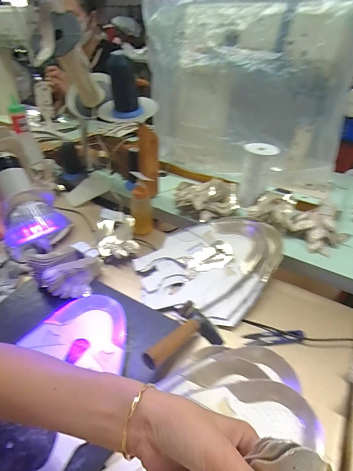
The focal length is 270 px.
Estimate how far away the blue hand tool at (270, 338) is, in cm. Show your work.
Edges: (243, 337), (305, 337)
Physical size across the line of sight ≈ 10.5 cm
Apparent size = 305 - 243 = 62 px
Depth = focal length · physical size / apparent size = 270 · 10.5 / 62 = 45.7 cm
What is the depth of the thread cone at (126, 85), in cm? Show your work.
Edges: (115, 52), (129, 118)
Physical size across the line of sight ≈ 14.1 cm
Apparent size = √((129 - 115)² + (118 - 52)²) = 67 px
Depth = focal length · physical size / apparent size = 270 · 14.1 / 67 = 56.8 cm
